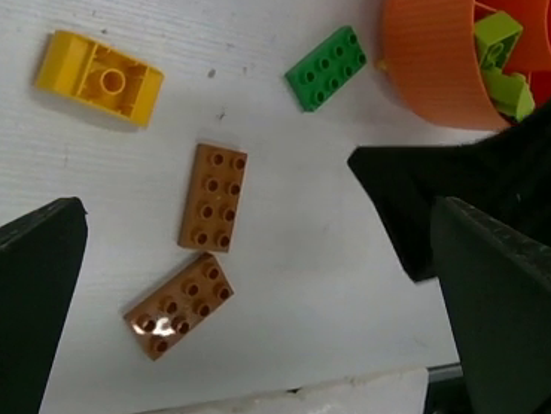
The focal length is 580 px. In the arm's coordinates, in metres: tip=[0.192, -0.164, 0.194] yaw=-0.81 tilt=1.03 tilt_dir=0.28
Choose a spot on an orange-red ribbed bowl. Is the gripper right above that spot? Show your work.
Orange-red ribbed bowl: pixel (429, 34)
Going straight down, the gripper lands at: (42, 170)
Gap right in the picture ≈ 0.229 m
Gap up in the picture ≈ 0.083 m
Picture right, in the arm's axes = (cos(yaw), sin(yaw)) = (cos(-0.81), sin(-0.81)) = (0.689, -0.724)
Picture up, in the arm's axes = (-sin(yaw), cos(yaw)) = (0.724, 0.689)
Move = gap right * picture right + gap up * picture up = 0.229 * (0.689, -0.724) + 0.083 * (0.724, 0.689) = (0.218, -0.109) m
Goal = tip + move = (0.192, -0.164) + (0.218, -0.109) = (0.410, -0.273) m
Length of the move = sqrt(0.218^2 + (-0.109)^2) = 0.244 m
Lined up (within 0.02 m)? 0.244 >= 0.02, so no
